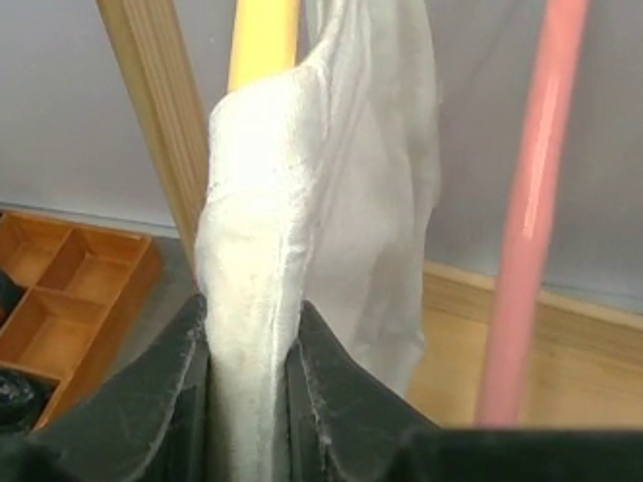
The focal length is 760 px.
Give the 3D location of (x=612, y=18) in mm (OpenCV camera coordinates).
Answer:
(203, -156, 543)

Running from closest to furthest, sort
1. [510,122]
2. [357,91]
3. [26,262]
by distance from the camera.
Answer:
1. [357,91]
2. [510,122]
3. [26,262]

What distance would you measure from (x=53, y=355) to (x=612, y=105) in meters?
0.53

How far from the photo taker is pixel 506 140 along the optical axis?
25.25 inches

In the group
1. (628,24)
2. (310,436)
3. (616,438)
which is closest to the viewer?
(616,438)

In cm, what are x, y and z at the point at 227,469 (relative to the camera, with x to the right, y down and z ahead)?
(-1.3, 3.2, 10.7)

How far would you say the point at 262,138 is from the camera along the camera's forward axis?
0.402ft

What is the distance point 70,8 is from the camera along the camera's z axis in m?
0.65

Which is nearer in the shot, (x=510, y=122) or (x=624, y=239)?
(x=510, y=122)

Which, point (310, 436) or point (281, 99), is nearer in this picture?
point (310, 436)

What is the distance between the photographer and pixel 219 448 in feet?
0.36

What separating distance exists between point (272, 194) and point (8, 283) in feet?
2.10

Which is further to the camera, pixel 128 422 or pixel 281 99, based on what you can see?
pixel 281 99

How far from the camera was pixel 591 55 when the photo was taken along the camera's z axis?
22.34 inches

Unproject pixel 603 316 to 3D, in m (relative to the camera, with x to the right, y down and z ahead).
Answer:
(0.231, 0.062, 0.646)

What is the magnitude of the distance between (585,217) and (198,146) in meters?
0.36

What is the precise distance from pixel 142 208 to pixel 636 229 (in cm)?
49.0

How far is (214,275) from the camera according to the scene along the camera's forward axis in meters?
0.12

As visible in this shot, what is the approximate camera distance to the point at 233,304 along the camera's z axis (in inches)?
4.50

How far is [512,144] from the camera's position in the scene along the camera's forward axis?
0.64 meters

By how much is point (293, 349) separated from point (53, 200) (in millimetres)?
803

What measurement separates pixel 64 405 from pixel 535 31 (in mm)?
478

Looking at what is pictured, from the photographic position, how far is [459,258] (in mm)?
757
